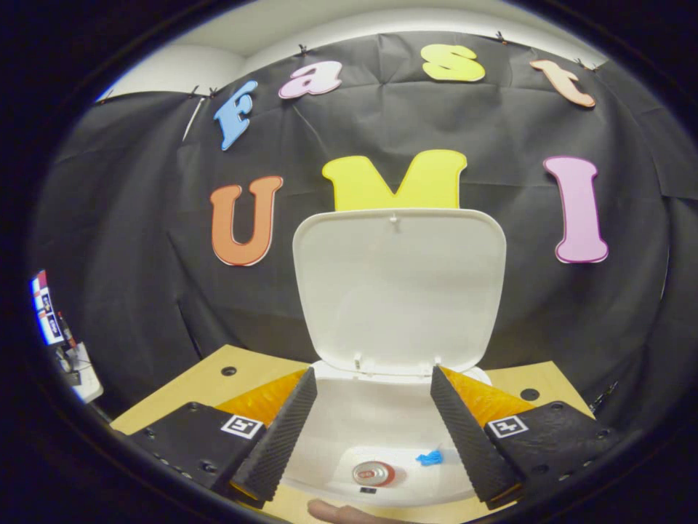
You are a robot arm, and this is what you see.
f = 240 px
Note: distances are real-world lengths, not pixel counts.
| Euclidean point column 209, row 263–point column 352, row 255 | 727 mm |
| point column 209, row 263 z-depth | 724 mm |
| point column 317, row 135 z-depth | 556 mm |
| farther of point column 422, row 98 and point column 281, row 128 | point column 281, row 128 |
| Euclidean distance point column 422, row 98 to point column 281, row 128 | 420 mm |
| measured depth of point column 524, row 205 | 394 mm |
